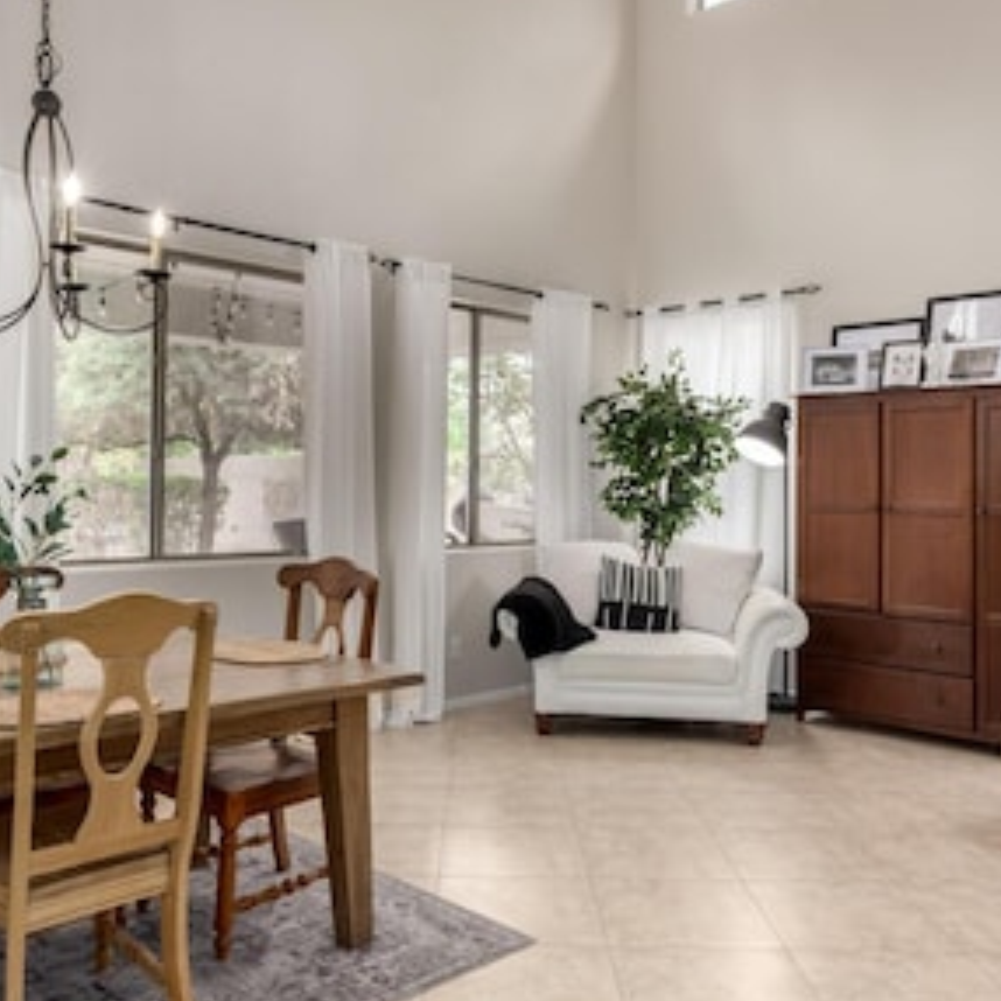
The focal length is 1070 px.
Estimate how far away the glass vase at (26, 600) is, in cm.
251.7
